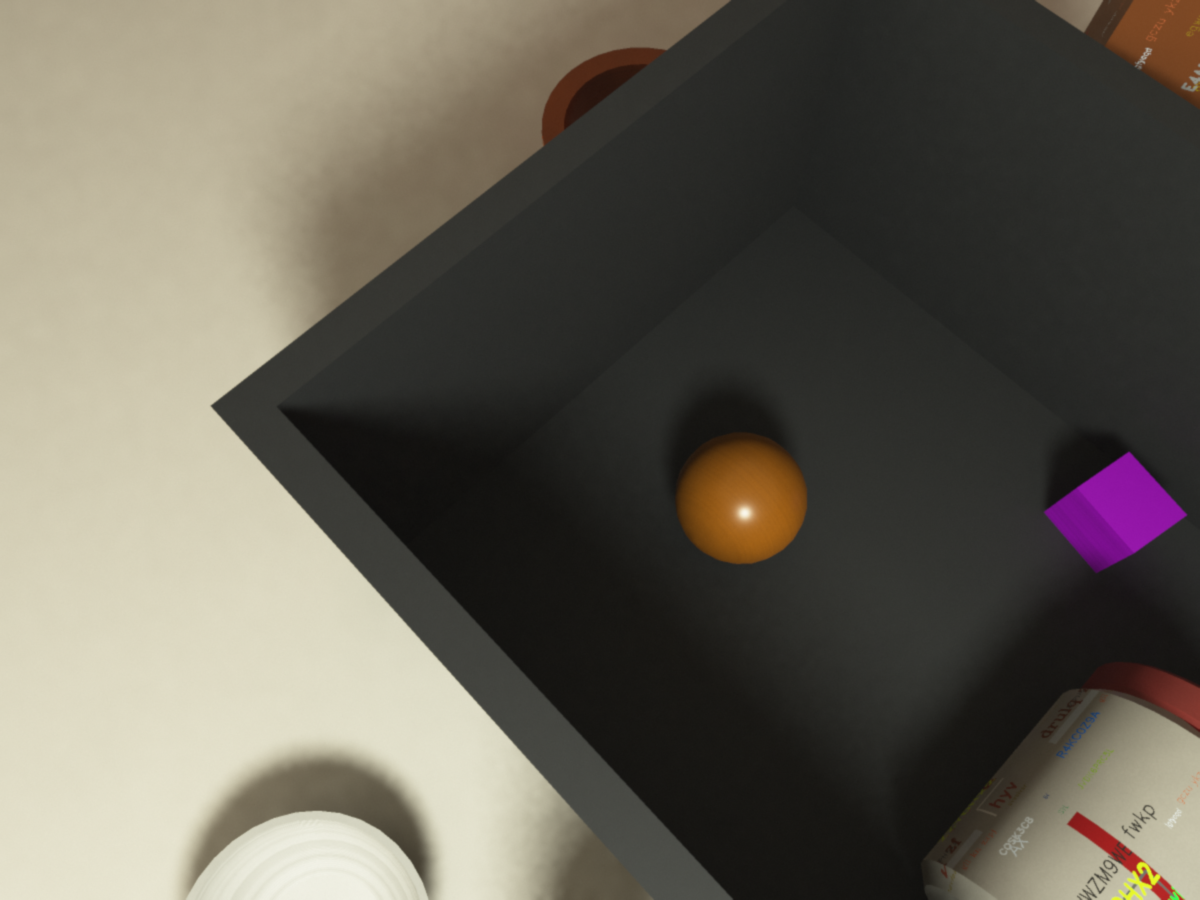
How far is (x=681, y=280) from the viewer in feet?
1.515

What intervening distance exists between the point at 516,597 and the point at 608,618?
42mm

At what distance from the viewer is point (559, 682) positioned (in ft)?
1.371

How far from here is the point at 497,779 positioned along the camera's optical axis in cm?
40.6

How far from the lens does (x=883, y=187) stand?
1.457 feet

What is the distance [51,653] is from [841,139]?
1.391 feet

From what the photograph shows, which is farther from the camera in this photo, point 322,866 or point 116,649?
point 116,649

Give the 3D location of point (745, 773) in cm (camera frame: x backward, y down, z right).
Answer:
(-40.4, 13.5, 6.1)

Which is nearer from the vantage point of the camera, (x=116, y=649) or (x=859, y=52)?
(x=859, y=52)

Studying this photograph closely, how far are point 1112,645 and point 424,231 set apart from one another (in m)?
0.384

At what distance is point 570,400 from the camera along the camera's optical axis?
0.466m

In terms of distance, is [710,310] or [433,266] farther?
[710,310]

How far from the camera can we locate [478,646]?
0.845 feet

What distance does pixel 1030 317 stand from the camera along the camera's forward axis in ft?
1.408

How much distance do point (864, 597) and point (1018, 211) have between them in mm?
175

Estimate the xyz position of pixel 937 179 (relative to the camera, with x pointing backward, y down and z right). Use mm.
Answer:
(-414, -116, 145)

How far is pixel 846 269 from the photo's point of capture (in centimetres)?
49.3
